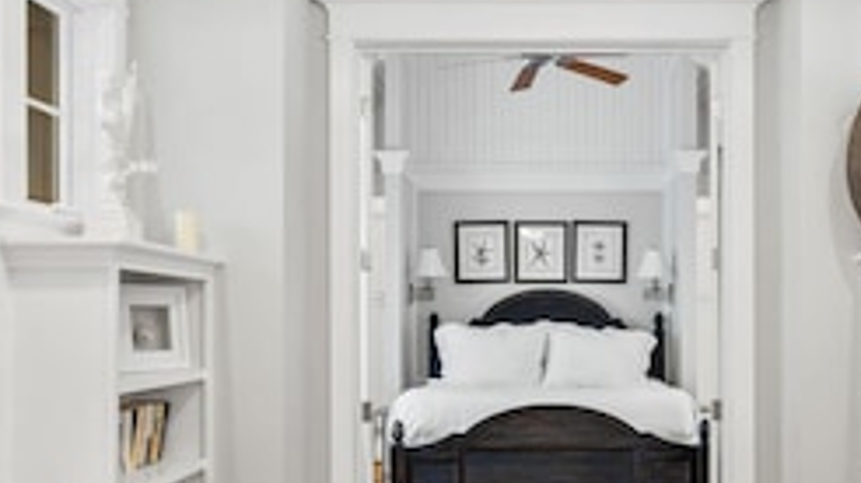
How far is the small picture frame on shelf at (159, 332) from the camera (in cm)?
325.6
